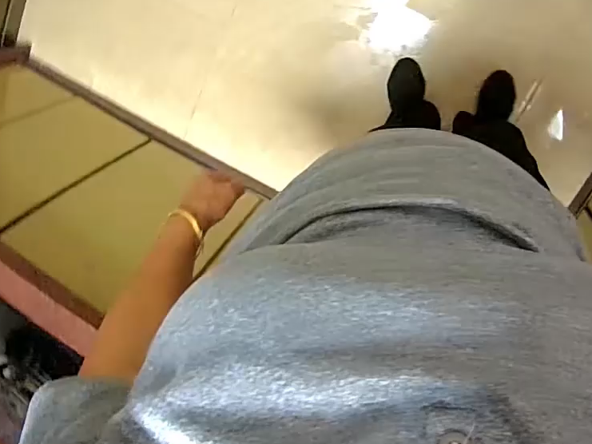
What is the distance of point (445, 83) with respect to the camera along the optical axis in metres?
1.197

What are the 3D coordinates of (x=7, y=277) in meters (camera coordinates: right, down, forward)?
(-0.503, 0.099, 0.745)

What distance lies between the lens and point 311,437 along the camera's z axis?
0.160 m

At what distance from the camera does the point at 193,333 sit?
20.2 cm

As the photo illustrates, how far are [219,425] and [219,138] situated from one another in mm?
1332

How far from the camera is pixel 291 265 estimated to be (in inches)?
8.35

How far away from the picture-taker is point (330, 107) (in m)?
1.305

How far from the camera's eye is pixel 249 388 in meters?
0.176

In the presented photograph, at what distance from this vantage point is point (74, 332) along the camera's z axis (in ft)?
2.375

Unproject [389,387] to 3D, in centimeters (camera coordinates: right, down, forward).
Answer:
(3.2, 6.0, 16.9)

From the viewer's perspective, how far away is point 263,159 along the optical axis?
1.429 meters

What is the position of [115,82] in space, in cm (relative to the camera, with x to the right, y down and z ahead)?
(-60.1, -44.2, 148.9)

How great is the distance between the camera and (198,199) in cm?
57.7
